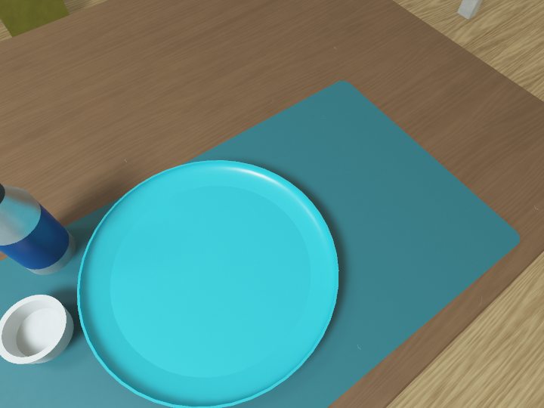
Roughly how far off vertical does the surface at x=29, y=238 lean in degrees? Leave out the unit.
0

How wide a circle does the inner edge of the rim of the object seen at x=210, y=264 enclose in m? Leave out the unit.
0.238

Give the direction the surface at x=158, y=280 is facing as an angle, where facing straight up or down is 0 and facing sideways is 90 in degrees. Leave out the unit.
0

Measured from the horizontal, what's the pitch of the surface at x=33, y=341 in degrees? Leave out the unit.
0

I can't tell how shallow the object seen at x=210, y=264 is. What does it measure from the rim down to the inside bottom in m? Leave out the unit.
0.013

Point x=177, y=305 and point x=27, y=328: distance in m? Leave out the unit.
0.133

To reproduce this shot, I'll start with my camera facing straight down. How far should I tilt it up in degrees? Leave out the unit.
30

